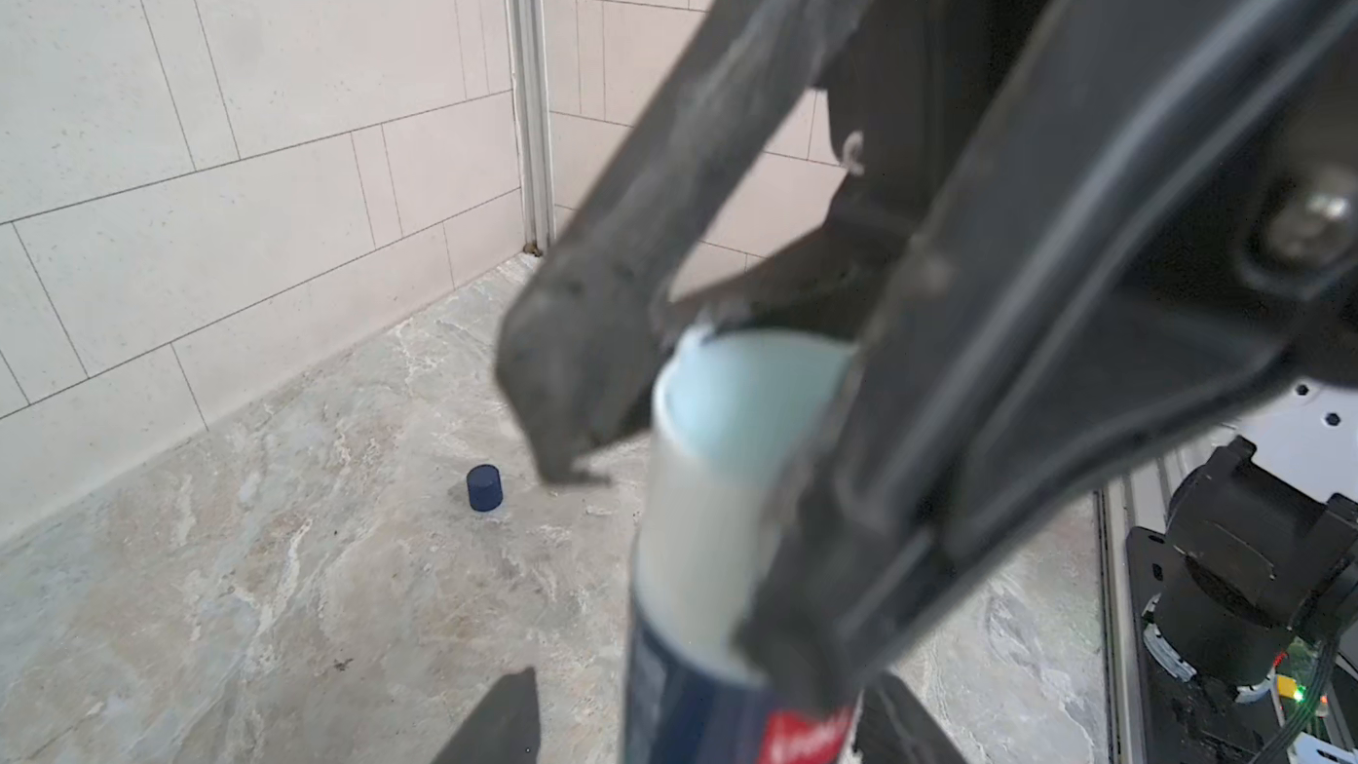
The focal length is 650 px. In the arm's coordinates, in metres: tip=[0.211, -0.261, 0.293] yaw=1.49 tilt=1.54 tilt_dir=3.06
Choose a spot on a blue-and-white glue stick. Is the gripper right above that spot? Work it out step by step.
Blue-and-white glue stick: pixel (692, 749)
Spot straight below the gripper: (689, 709)
Error right in the image ≈ 0.000 m
Error up in the image ≈ -0.019 m
Image right, in the arm's axes = (cos(yaw), sin(yaw)) = (cos(1.49), sin(1.49)) = (0.081, 0.997)
Image up, in the arm's axes = (-sin(yaw), cos(yaw)) = (-0.997, 0.081)
Move = error right × image right + error up × image up = 0.000 × (0.081, 0.997) + (-0.019) × (-0.997, 0.081) = (0.019, -0.002) m
New position = tip + move = (0.211, -0.261) + (0.019, -0.002) = (0.230, -0.263) m
Distance to move = √(0.019² + (-0.002)²) = 0.019 m
Lined up (within 0.02 m)? 0.019 < 0.02, so yes
